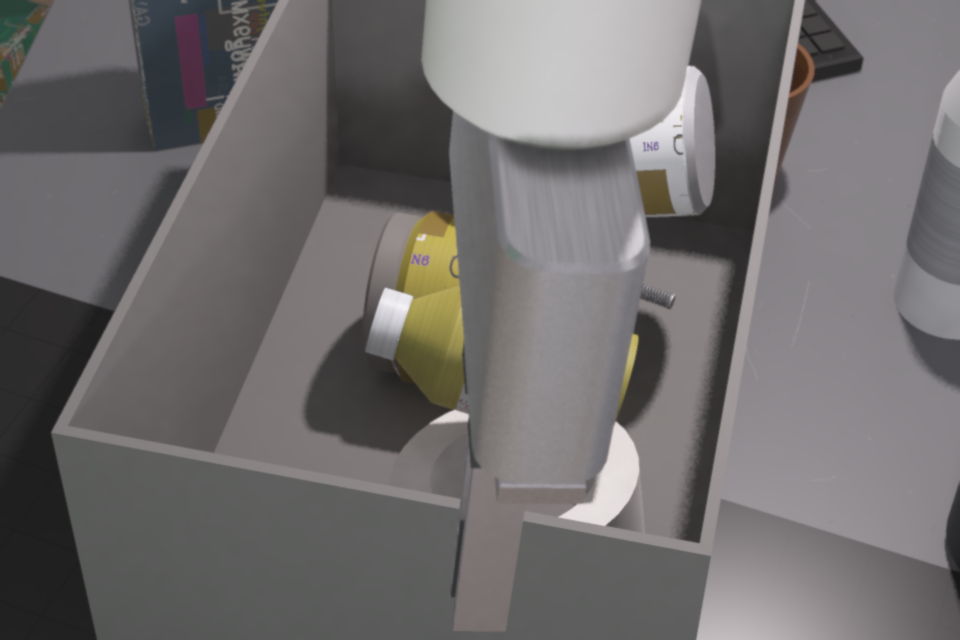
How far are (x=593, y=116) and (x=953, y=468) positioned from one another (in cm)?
64.1

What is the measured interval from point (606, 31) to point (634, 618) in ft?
1.378

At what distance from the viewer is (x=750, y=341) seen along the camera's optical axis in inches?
39.12

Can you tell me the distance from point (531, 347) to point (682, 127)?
0.550 m

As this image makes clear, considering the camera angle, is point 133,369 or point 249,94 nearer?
point 133,369

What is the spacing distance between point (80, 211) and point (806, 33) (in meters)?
0.474

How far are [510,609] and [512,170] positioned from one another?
0.407 meters

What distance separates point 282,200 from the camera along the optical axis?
0.974m

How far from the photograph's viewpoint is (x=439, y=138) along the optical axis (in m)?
1.058

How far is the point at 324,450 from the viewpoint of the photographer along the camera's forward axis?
0.928 meters

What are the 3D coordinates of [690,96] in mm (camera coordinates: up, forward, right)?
(108, 879, 102)

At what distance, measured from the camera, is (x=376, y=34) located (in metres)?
1.015

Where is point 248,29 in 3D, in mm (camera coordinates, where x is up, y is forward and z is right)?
(169, 1058, -135)

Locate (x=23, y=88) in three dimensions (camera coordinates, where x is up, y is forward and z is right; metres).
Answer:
(0.145, 1.141, -0.287)

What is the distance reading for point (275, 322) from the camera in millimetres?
993

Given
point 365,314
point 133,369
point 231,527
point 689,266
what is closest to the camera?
point 231,527

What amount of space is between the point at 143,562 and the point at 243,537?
5.5cm

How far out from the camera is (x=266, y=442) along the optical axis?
931 millimetres

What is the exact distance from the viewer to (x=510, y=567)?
1.520 ft

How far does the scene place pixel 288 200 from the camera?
38.82 inches

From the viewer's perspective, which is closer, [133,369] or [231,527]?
[231,527]

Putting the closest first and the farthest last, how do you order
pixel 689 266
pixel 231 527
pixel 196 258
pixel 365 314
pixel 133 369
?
pixel 231 527 → pixel 133 369 → pixel 196 258 → pixel 365 314 → pixel 689 266
